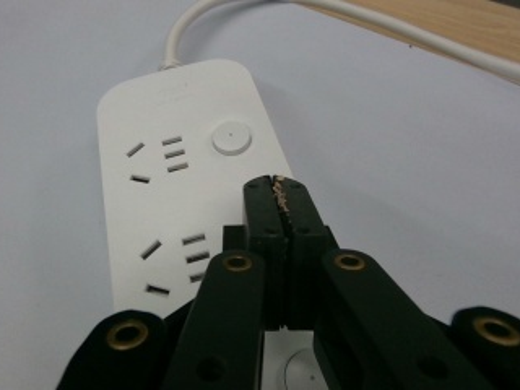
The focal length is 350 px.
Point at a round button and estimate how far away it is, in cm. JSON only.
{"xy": [233, 135], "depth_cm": 13.1}
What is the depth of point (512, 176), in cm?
15.1
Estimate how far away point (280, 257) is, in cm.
7.4
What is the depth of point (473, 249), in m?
0.14
